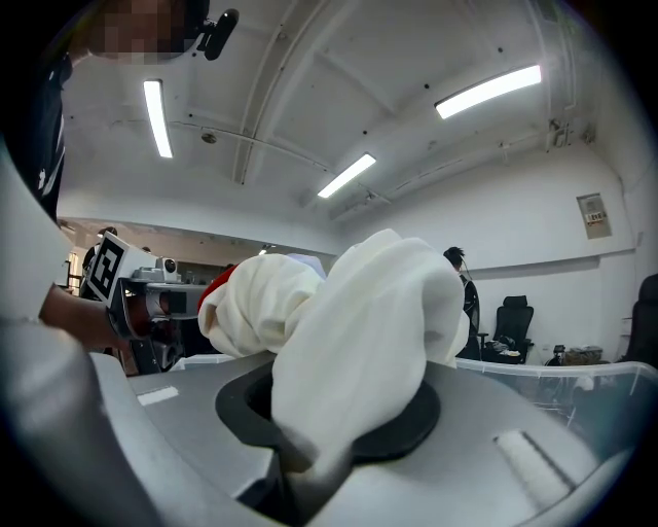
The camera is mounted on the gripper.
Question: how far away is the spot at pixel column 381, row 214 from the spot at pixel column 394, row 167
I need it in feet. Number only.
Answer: 3.5

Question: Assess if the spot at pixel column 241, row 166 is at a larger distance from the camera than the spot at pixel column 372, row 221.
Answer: No

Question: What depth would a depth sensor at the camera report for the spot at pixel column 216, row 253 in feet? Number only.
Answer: 16.0

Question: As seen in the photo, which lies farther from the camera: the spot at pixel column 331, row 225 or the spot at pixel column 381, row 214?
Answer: spot at pixel column 331, row 225

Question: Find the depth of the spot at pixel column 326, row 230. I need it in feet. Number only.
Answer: 12.9

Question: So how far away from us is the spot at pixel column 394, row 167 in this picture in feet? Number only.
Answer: 7.5

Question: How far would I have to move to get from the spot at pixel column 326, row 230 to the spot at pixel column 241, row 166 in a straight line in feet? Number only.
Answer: 7.9

